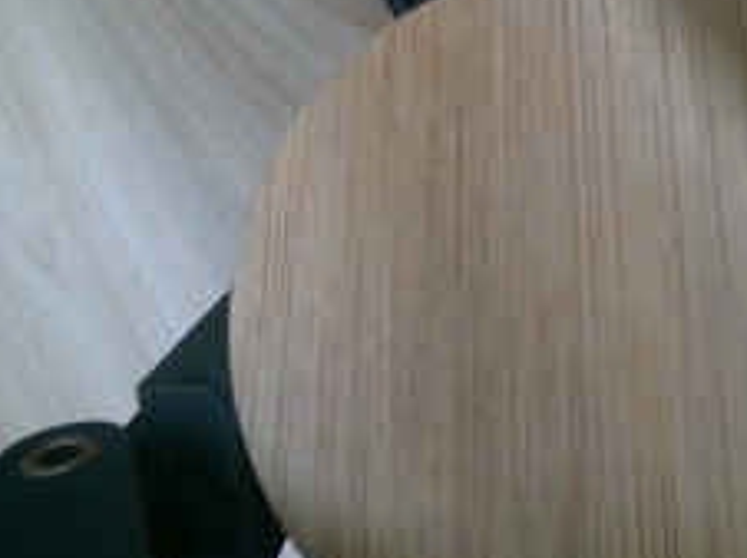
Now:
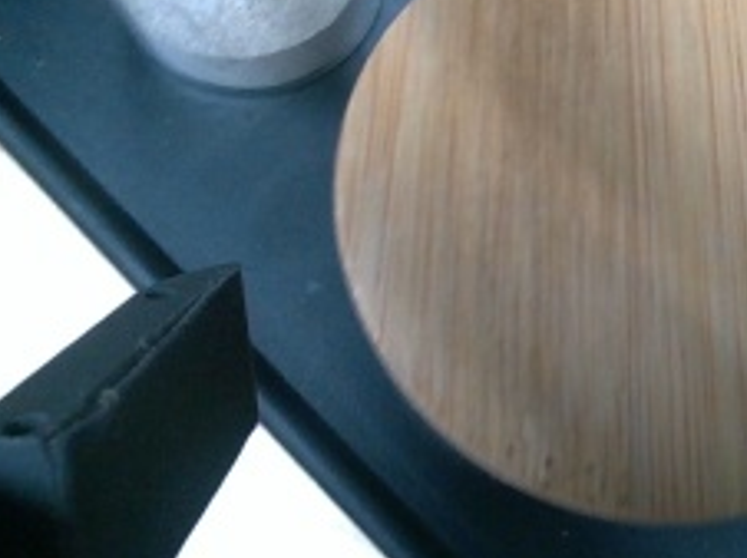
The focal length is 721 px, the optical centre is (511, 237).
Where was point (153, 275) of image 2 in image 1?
hidden
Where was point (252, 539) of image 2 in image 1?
hidden
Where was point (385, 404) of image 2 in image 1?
hidden
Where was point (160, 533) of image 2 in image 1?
on the gripper
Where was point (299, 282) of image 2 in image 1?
hidden
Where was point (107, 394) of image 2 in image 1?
on the gripper
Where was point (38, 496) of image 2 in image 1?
on the gripper
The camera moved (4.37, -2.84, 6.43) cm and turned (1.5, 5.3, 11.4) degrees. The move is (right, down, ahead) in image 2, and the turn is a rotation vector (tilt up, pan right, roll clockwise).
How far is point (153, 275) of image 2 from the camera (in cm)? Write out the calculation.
Same point in image 1: hidden, so can't triangulate
Depth ≈ 14.5 cm
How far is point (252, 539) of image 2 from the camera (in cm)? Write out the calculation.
Same point in image 1: hidden, so can't triangulate
Depth ≈ 15.1 cm
